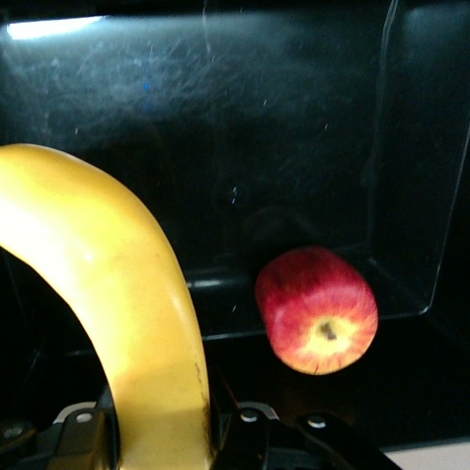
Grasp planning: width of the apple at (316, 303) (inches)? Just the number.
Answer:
2.4
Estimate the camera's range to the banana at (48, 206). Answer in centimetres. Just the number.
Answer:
10.8
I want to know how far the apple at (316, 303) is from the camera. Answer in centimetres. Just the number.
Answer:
20.8
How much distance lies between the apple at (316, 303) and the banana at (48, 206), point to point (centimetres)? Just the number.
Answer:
15.4
